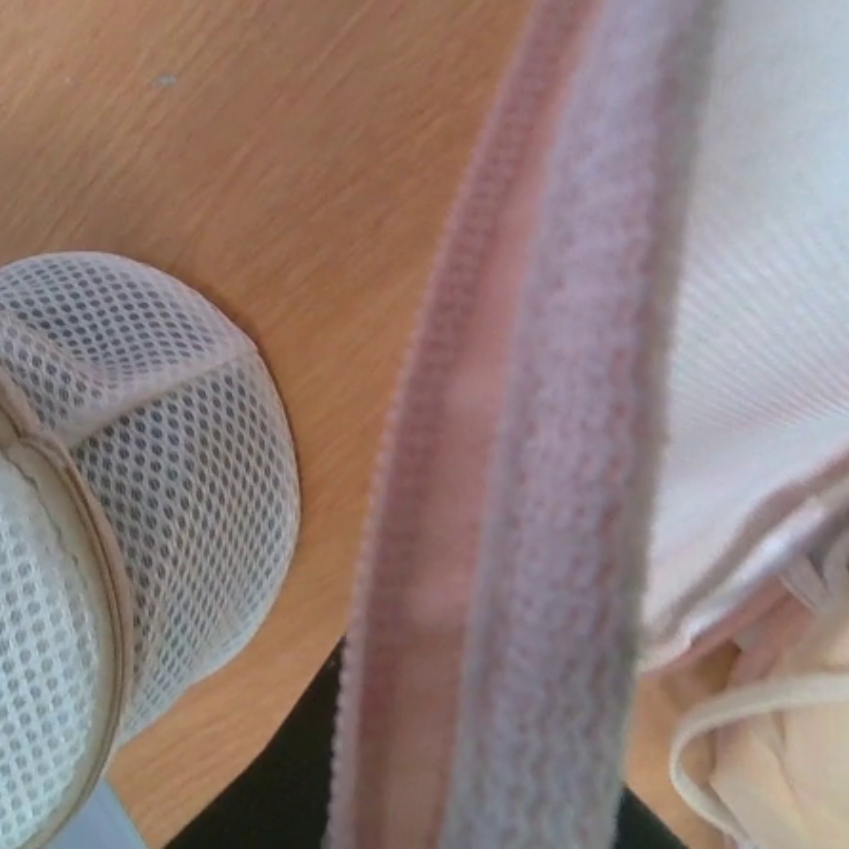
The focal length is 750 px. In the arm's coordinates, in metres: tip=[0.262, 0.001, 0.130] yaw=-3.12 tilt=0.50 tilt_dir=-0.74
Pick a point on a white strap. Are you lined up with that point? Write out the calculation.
White strap: pixel (804, 691)
Going straight down, the gripper lands at: (593, 463)
Error right in the picture ≈ 0.053 m
Error up in the picture ≈ -0.038 m
Picture right, in the arm's axes = (cos(yaw), sin(yaw)) = (cos(-3.12), sin(-3.12)) = (-1.000, -0.022)
Picture up, in the arm's axes = (-sin(yaw), cos(yaw)) = (0.022, -1.000)
Move = error right * picture right + error up * picture up = 0.053 * (-1.000, -0.022) + (-0.038) * (0.022, -1.000) = (-0.054, 0.037) m
Goal = tip + move = (0.262, 0.001) + (-0.054, 0.037) = (0.208, 0.038) m
Distance to move = sqrt((-0.054)^2 + 0.037^2) = 0.065 m
Lined up (within 0.02 m)? 0.065 >= 0.02, so no
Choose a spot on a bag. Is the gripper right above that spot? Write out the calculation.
Bag: pixel (59, 492)
Going straight down, the gripper lands at: (593, 463)
Error right in the picture ≈ -0.099 m
Error up in the picture ≈ 0.002 m
Picture right, in the arm's axes = (cos(yaw), sin(yaw)) = (cos(-3.12), sin(-3.12)) = (-1.000, -0.022)
Picture up, in the arm's axes = (-sin(yaw), cos(yaw)) = (0.022, -1.000)
Move = error right * picture right + error up * picture up = -0.099 * (-1.000, -0.022) + 0.002 * (0.022, -1.000) = (0.099, 0.000) m
Goal = tip + move = (0.262, 0.001) + (0.099, 0.000) = (0.361, 0.001) m
Distance to move = sqrt(0.099^2 + 0.000^2) = 0.099 m
Lined up (within 0.02 m)? 0.099 >= 0.02, so no
